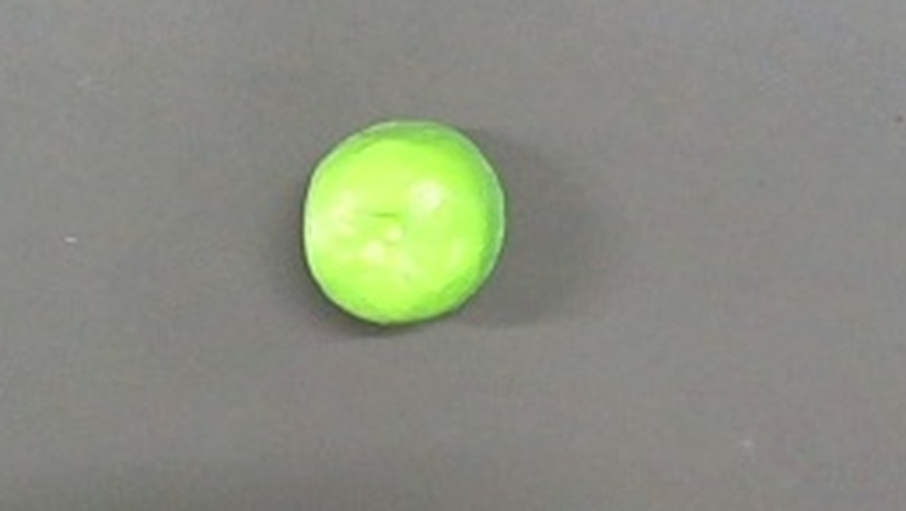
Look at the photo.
(1) Jaw opening for the apple at (404,222)?
Solution: 0.075 m
(2) Give the depth of the apple at (404,222) relative to the camera.
Solution: 0.481 m
